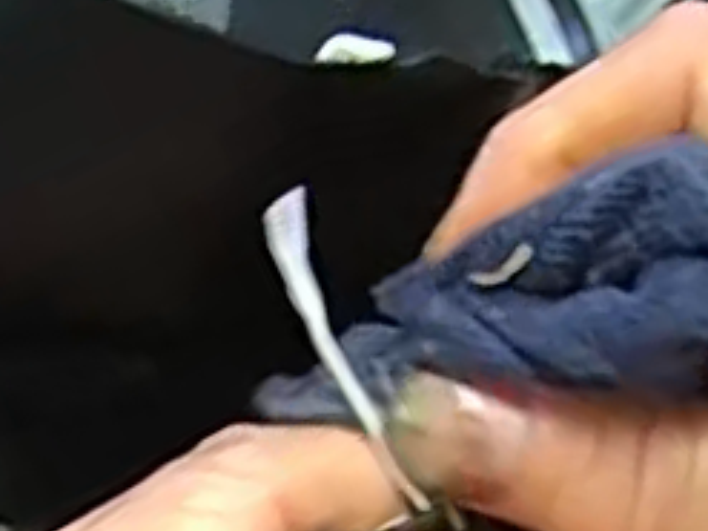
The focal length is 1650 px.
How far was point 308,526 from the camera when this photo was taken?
0.651 ft

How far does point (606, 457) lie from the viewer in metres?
0.194

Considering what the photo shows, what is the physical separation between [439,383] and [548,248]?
2.2 centimetres

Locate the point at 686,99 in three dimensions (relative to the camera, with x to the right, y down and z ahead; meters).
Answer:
(0.038, -0.019, 0.196)

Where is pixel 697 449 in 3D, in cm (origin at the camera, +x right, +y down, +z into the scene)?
(3.8, 2.0, 19.2)

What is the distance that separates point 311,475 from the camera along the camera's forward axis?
19.9cm

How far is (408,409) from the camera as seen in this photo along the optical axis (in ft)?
0.660

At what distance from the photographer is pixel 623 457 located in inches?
7.62

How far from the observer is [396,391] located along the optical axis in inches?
7.94

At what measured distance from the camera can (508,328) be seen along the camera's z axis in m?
0.192

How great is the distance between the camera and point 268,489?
0.641 ft

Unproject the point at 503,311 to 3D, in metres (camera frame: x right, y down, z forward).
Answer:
(0.017, 0.005, 0.194)

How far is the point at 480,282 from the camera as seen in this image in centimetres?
19.6
